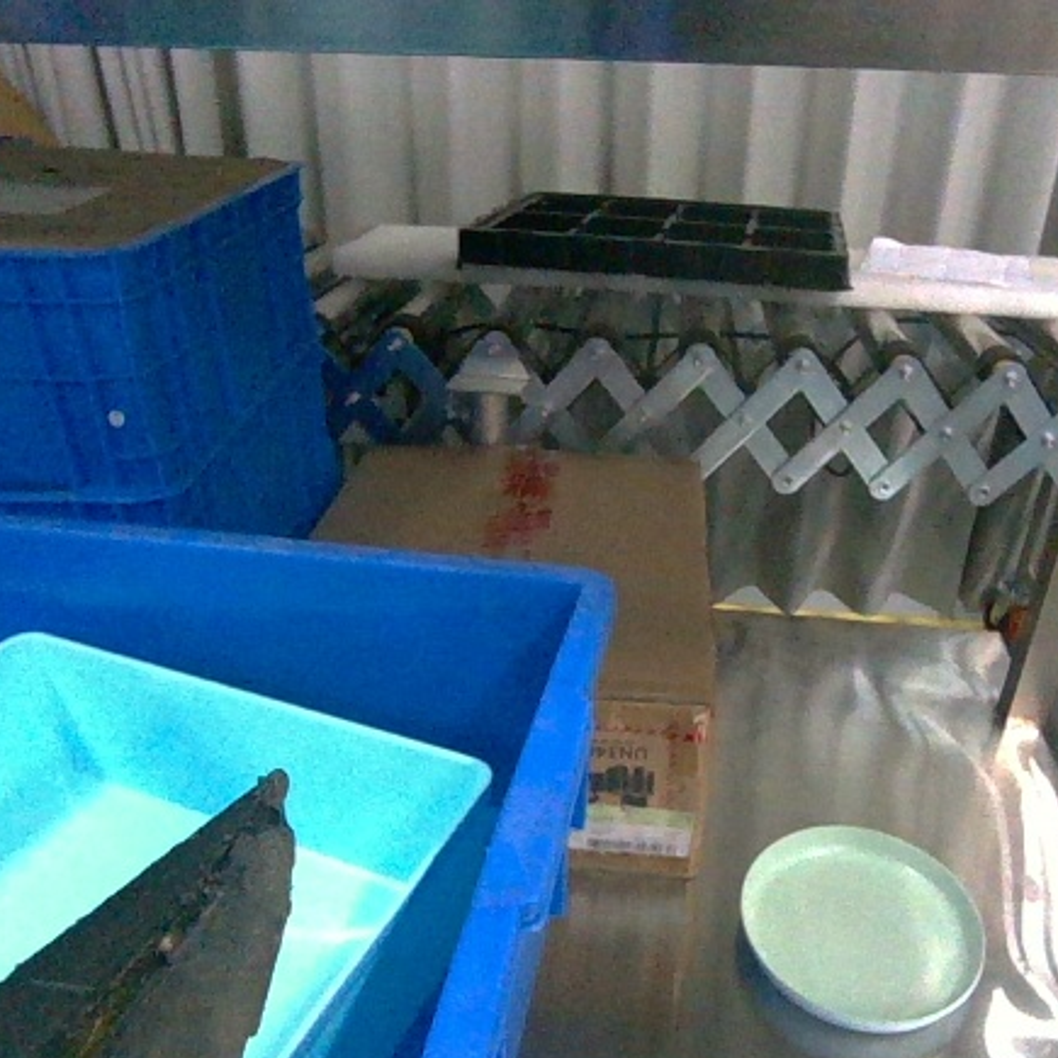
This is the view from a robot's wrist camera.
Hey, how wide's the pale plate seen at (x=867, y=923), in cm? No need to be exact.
19 cm
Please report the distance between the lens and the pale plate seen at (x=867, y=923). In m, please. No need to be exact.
0.78 m
